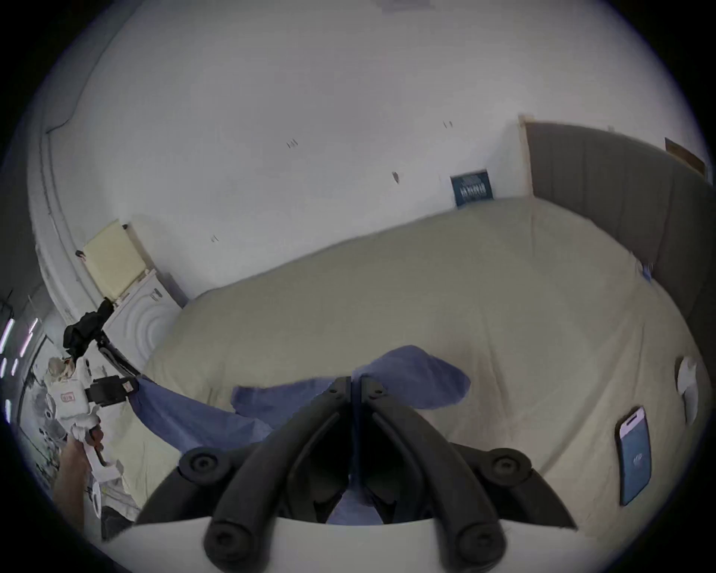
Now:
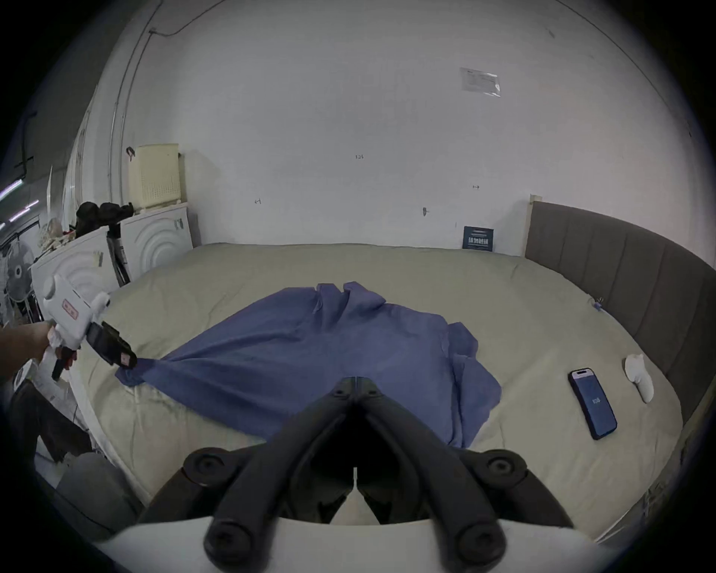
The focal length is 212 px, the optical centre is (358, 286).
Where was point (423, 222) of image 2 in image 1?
[399, 190]
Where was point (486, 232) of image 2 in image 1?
[479, 176]
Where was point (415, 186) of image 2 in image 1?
[373, 151]
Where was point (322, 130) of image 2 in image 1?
[239, 135]
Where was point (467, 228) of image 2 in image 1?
[454, 179]
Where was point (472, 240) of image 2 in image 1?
[465, 191]
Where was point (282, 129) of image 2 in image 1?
[199, 155]
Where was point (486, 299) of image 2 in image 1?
[509, 311]
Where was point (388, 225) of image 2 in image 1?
[360, 209]
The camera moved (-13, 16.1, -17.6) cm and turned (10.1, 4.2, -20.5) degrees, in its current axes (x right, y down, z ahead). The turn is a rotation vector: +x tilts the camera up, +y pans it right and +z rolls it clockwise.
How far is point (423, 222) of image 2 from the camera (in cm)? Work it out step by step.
In image 1: (399, 190)
Lens distortion: too large to triangulate
Depth ≈ 104.6 cm
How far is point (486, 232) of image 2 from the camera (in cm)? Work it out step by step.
In image 1: (479, 176)
Lens distortion: too large to triangulate
Depth ≈ 99.3 cm
